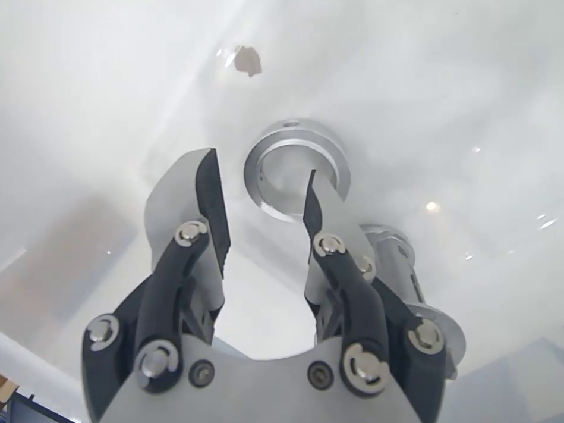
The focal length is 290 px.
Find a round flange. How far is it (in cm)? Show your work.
Location: (279, 165)
Opposite edges: (248, 190), (340, 145)
Size in the image = sqrt((340 - 248)^2 + (190 - 145)^2) = 102 px
Physical size ≈ 4.3 cm
Depth = focal length * physical size / size in the image = 290 * 4.3 / 102 = 12.2 cm
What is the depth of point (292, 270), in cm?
15.9
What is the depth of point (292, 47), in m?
0.107
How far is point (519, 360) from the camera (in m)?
0.152
